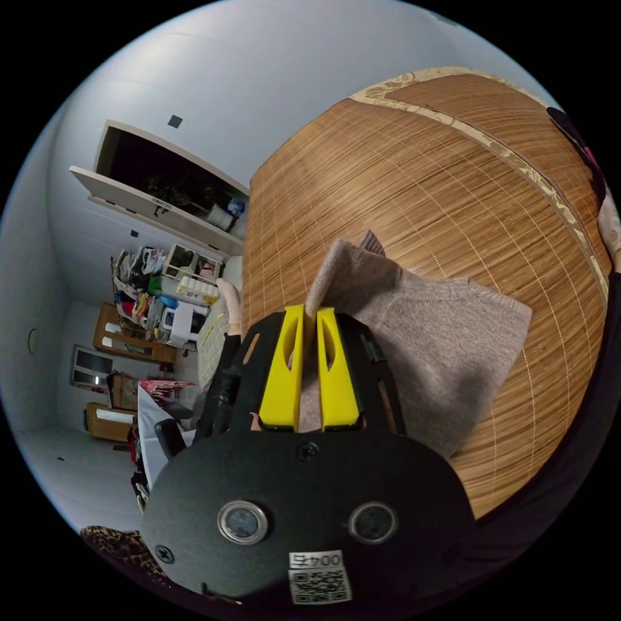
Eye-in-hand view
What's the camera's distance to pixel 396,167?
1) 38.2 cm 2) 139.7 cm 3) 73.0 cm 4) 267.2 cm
1)
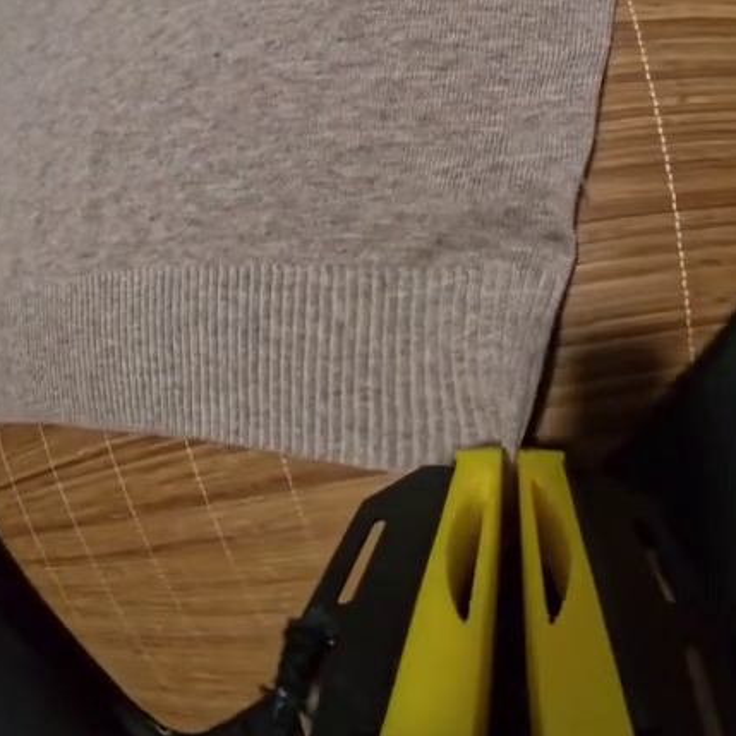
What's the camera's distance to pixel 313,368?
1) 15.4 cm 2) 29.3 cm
2)
